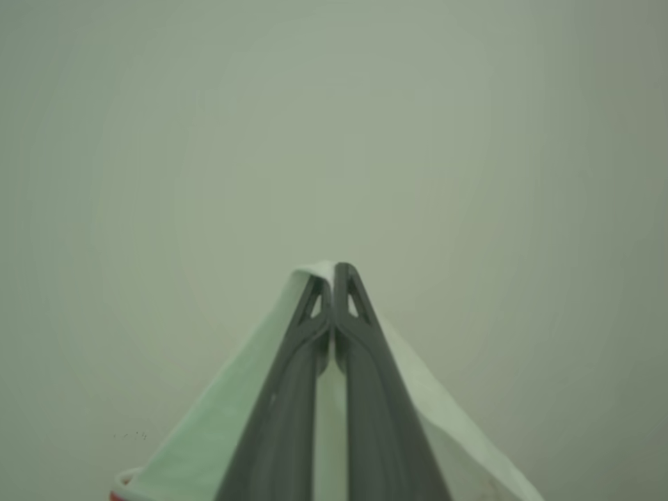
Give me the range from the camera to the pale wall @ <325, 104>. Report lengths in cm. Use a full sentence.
The estimated depth of the pale wall @ <325, 104> from the camera is 43 centimetres.

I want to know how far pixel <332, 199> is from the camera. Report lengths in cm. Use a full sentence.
Seen from the camera, pixel <332, 199> lies at a depth of 43 centimetres.

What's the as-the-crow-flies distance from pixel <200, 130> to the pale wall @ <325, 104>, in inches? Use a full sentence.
The segment joining pixel <200, 130> and the pale wall @ <325, 104> has a length of 6 inches.

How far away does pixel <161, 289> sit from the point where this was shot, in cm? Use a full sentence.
Pixel <161, 289> is at a depth of 25 centimetres.

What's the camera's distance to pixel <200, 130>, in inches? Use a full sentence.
Looking through the camera, pixel <200, 130> is about 14 inches away.

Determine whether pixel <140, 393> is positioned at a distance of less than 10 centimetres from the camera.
No

